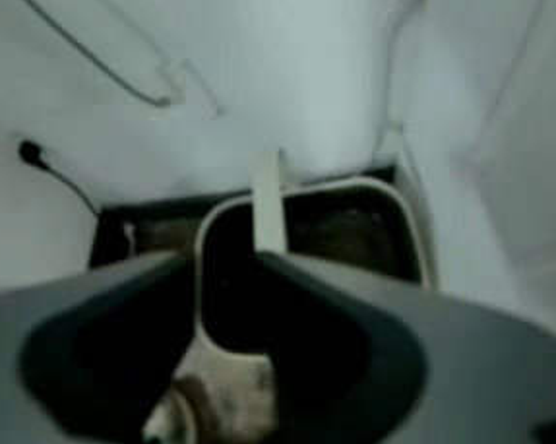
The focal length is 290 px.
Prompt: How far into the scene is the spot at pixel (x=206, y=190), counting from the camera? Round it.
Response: 52 centimetres

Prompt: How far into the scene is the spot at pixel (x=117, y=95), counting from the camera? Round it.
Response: 27 centimetres

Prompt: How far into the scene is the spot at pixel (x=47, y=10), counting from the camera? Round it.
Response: 15 centimetres

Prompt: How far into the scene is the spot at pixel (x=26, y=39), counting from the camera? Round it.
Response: 18 centimetres

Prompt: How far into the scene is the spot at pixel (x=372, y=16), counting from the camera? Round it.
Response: 20 centimetres

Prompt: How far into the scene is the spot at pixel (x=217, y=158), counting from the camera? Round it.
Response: 41 centimetres

